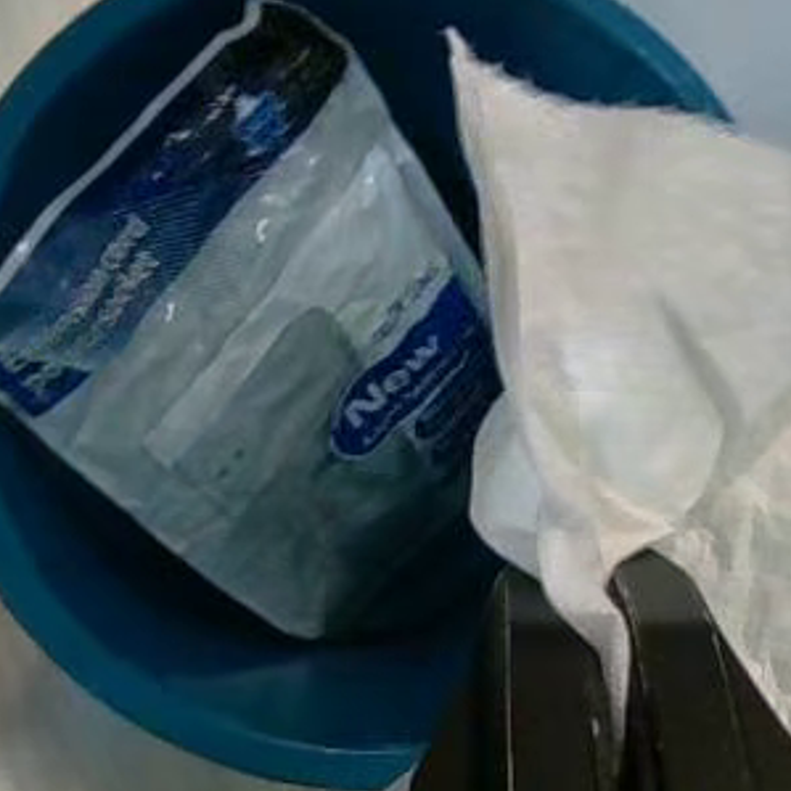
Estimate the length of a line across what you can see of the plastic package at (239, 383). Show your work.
True size ≈ 18.2 cm
Opposite edges: (128, 510), (425, 172)
Apparent size = sqrt((425 - 128)^2 + (510 - 172)^2) = 450 px
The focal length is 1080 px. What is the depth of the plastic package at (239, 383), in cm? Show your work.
Depth = focal length * true size / apparent size = 1080 * 18.2 / 450 = 43.7 cm
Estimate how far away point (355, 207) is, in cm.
43.2
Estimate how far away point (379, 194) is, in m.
0.439
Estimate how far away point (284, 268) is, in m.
0.414
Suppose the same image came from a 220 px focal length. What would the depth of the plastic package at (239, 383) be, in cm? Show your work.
Depth = focal length * true size / apparent size = 220 * 18.2 / 450 = 8.9 cm
